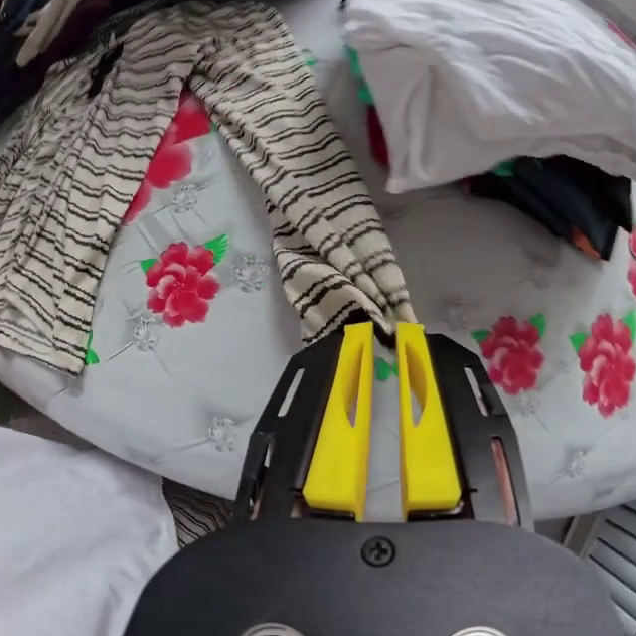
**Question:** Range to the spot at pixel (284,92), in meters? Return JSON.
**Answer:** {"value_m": 0.243}

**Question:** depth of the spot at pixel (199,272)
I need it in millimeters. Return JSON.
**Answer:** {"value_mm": 234}

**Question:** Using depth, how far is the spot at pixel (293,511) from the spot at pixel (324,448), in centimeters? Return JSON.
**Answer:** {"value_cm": 1.8}

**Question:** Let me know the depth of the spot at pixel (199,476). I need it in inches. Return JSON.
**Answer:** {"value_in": 8.7}

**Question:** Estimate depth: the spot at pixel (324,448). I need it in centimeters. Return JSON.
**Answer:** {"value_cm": 6.9}

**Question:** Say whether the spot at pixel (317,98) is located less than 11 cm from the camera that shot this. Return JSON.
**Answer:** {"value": false}

